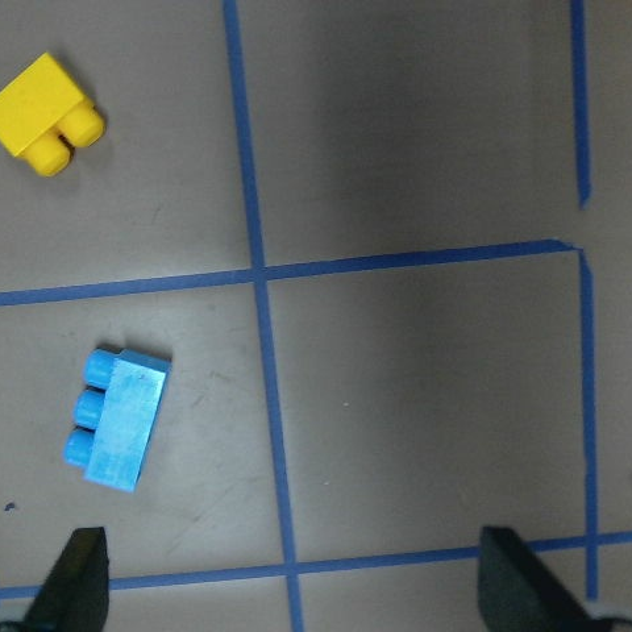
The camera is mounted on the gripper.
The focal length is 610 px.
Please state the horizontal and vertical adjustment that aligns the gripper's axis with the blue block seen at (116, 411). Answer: 4.3 in left; 1.6 in down
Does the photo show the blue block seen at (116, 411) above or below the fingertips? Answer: above
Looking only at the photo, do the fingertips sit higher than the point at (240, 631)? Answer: yes
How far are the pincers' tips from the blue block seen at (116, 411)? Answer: 11.6 in
